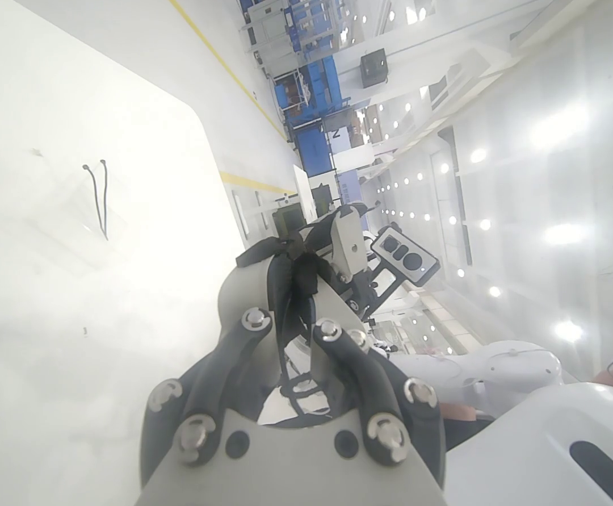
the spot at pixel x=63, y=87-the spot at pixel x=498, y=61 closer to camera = spot at pixel x=63, y=87
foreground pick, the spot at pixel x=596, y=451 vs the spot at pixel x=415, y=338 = spot at pixel x=596, y=451
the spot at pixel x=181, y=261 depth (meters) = 0.5
